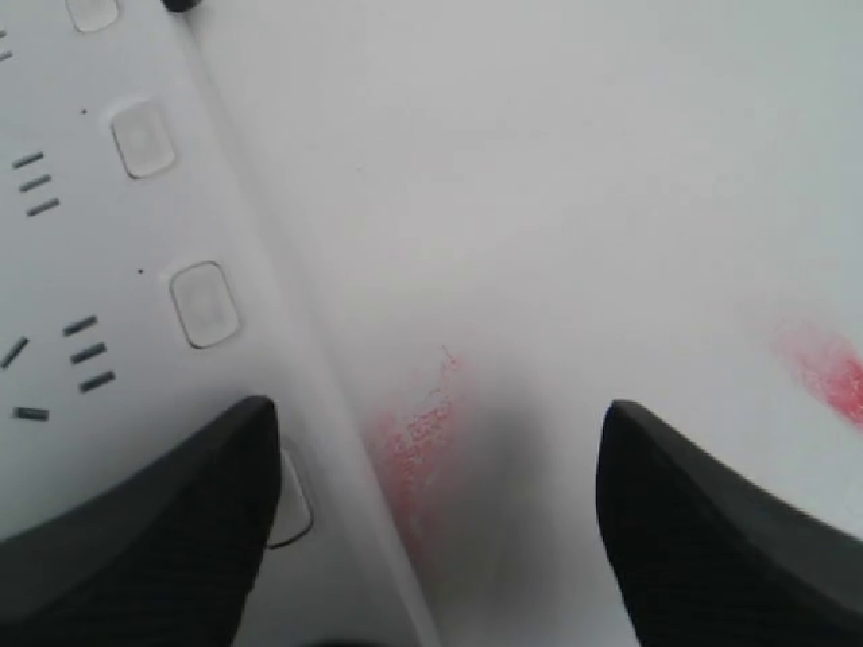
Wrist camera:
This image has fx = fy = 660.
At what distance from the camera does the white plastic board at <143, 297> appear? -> 141mm
